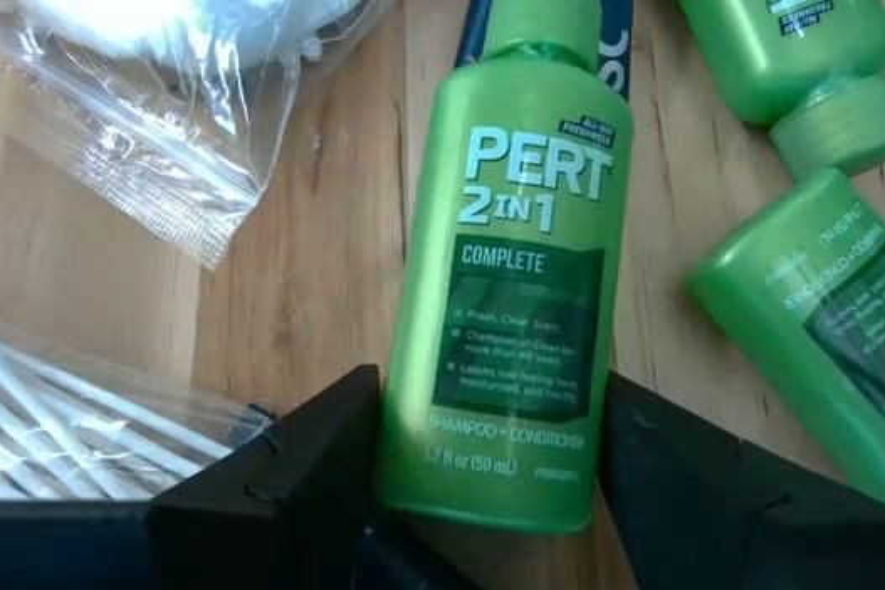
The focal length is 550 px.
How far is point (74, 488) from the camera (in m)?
0.085
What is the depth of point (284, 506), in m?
0.058
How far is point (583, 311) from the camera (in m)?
0.087
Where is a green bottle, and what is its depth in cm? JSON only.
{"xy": [514, 268], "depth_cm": 8.5}
